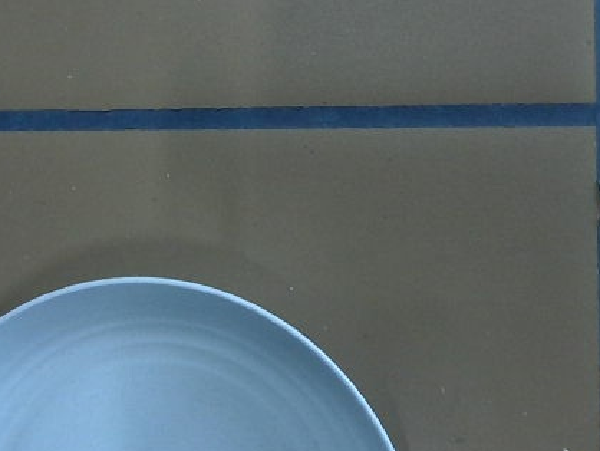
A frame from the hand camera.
the surface at column 313, row 53 camera range (cm) = 30.0
measured depth of the surface at column 358, row 114 (cm) = 29.8
the surface at column 574, row 372 depth value (cm) = 29.0
true distance the surface at column 313, row 53 to the surface at column 135, row 170 (cm) = 9.9
lens-to-surface at column 462, row 313 distance (cm) = 29.5
Euclidean distance the surface at column 462, row 313 to the surface at column 395, row 343 (cm) = 3.2
the surface at column 372, row 72 depth value (cm) = 29.7
